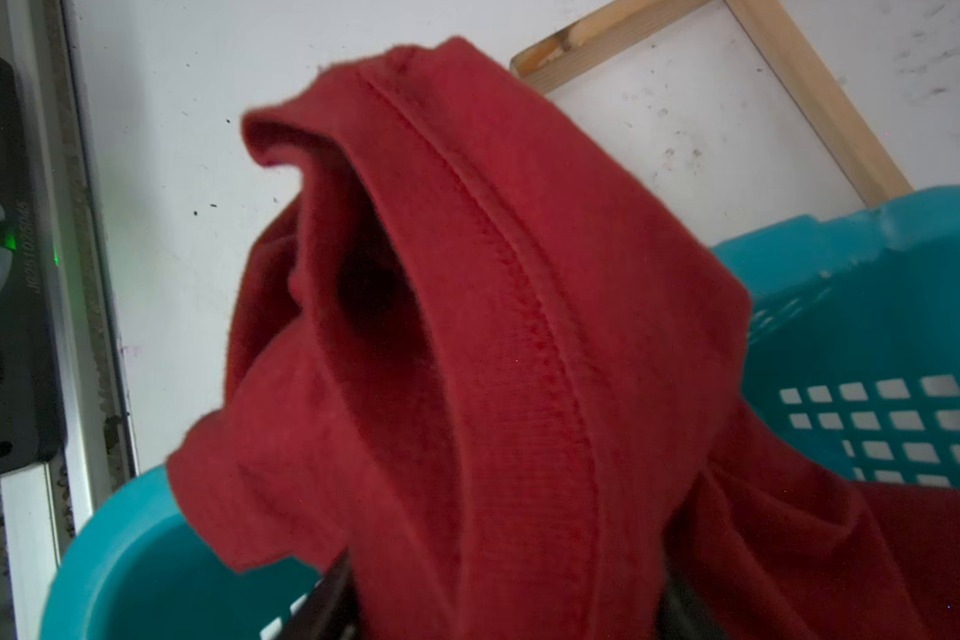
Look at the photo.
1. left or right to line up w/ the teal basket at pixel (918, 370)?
Right
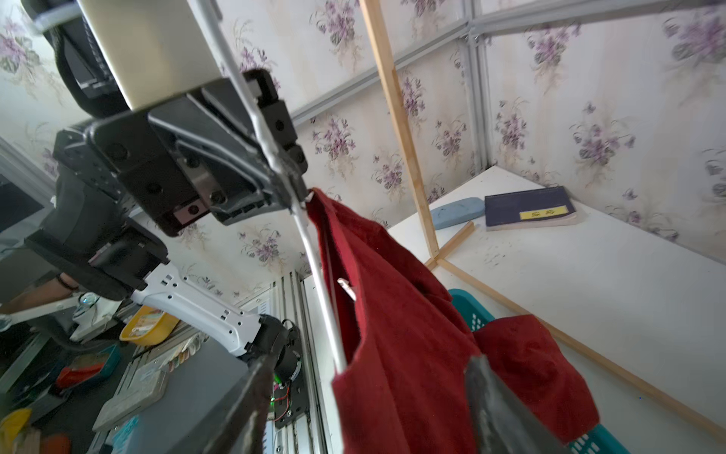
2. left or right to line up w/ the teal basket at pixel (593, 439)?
Right
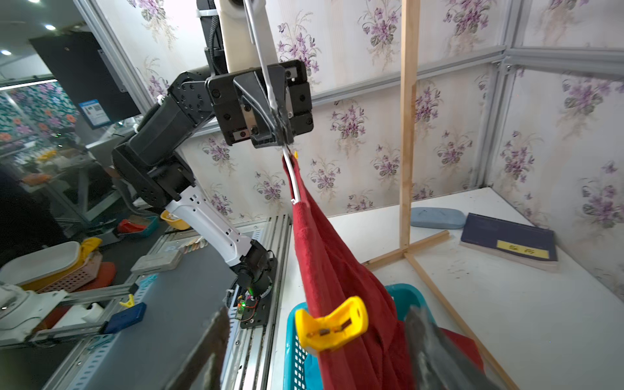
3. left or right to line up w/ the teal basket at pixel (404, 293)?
Right
